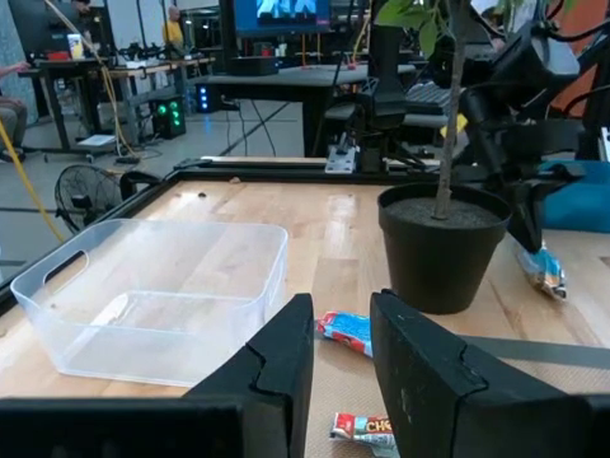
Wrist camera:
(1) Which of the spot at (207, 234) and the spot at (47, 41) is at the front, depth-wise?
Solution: the spot at (207, 234)
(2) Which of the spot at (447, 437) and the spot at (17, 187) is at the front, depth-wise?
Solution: the spot at (447, 437)
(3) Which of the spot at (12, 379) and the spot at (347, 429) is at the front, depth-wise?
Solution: the spot at (347, 429)
